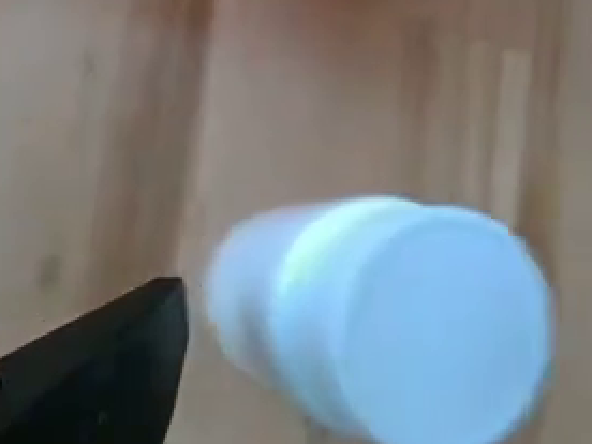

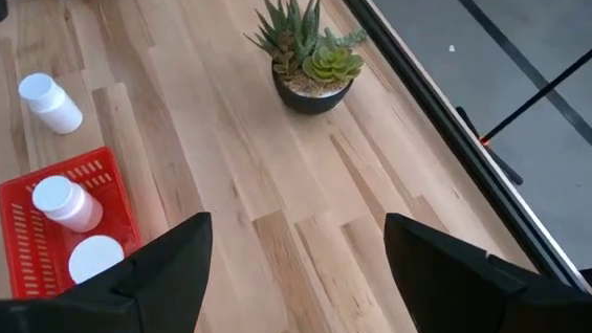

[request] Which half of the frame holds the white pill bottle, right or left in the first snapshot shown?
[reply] Right.
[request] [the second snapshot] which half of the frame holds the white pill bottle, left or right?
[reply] Left.
